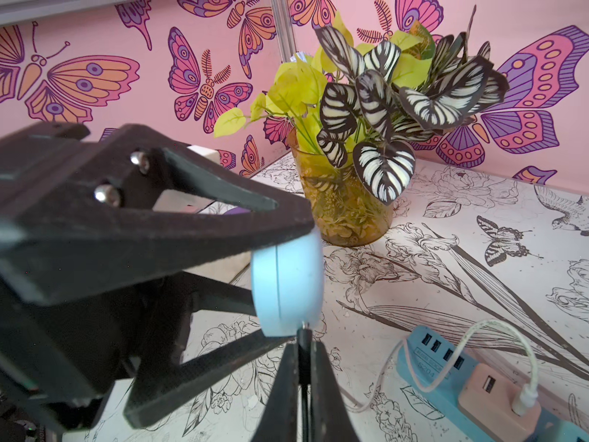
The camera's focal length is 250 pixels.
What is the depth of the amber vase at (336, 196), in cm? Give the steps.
Actual size ≈ 20.3 cm
Opposite edges: (289, 136), (372, 241)
Size in the image = √((372 − 289)² + (241 − 136)²) = 134 px
Distance = focal length × actual size ÷ size in the image = 250 × 20.3 ÷ 134 = 37.9 cm
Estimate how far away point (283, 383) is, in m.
0.074
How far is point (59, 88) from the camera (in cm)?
43.0
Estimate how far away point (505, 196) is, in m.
0.423
